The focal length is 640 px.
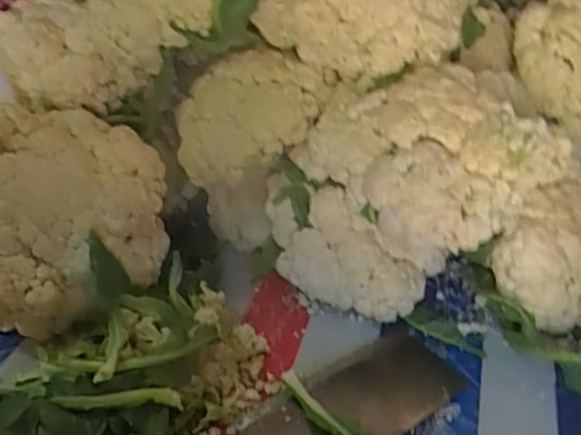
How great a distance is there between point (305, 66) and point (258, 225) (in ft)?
0.511

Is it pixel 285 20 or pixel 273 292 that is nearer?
pixel 285 20

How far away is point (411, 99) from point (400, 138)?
1.33 inches

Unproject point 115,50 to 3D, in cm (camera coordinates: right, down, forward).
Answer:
(-15.2, -14.5, 58.4)

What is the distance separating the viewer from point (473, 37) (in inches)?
26.95

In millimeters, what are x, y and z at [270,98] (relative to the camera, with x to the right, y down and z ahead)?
(-17, -101, 563)

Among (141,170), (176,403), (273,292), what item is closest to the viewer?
(176,403)

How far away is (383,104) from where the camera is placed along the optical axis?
0.540 meters

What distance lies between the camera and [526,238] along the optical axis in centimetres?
51.9

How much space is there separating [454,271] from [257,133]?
246 millimetres

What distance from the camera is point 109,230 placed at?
52.9cm

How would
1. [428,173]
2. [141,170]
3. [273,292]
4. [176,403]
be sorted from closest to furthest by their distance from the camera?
1. [176,403]
2. [428,173]
3. [141,170]
4. [273,292]

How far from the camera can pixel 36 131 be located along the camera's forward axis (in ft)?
1.804

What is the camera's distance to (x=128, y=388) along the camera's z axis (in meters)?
0.448

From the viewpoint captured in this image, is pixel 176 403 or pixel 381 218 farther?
pixel 381 218

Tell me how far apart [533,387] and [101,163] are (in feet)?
1.315

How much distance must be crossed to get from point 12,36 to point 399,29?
342 millimetres

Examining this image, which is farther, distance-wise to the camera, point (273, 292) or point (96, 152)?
point (273, 292)

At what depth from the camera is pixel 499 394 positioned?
51.5 centimetres

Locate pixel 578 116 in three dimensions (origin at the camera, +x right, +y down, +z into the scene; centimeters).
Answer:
(28.5, -9.9, 63.7)

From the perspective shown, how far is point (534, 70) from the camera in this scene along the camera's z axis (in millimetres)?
643

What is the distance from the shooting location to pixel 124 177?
54.4 centimetres

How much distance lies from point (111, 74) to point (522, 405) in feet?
1.523
